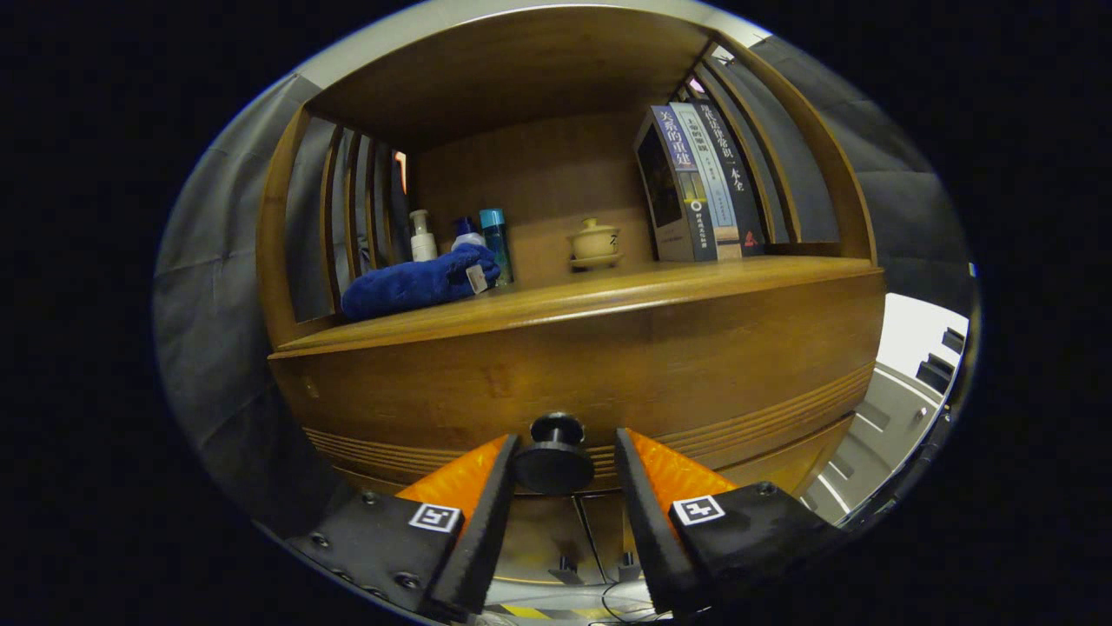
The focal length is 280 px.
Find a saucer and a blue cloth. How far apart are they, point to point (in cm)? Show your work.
Saucer: at (596, 262), depth ≈ 41.1 cm
Blue cloth: at (411, 285), depth ≈ 26.4 cm
Gap in the image plane ≈ 21.5 cm
Depth gap = 41.1 - 26.4 = 14.7 cm
Straight-line distance = √(gap in the image plane² + depth gap²) = √(21.5² + 14.7²) = 26.0 cm
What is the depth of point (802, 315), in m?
0.133
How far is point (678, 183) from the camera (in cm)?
27.6
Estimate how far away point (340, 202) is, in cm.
27.3
